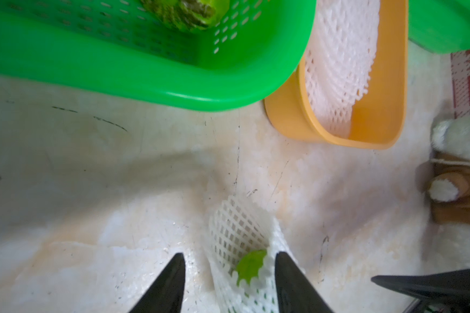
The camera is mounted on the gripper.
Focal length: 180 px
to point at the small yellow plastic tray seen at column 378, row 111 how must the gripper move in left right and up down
Right: 0.180m, up: 0.038m.
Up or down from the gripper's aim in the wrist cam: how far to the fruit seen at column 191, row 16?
Up: 0.113m.
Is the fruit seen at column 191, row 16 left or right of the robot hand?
Left.
